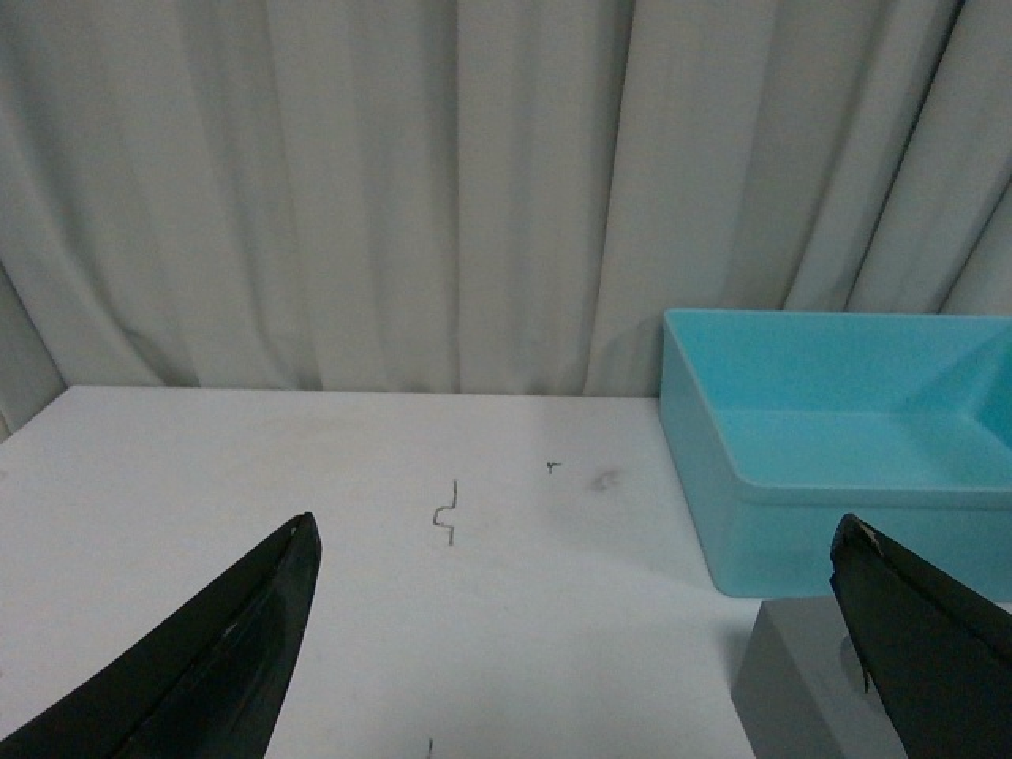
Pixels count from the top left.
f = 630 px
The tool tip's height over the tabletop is 26 cm.
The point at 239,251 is 15 cm above the tabletop.
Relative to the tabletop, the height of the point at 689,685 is 0 cm.
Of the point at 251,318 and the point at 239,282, the point at 239,282 is higher.
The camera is 33 cm above the tabletop.
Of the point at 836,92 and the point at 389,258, the point at 389,258 is lower.
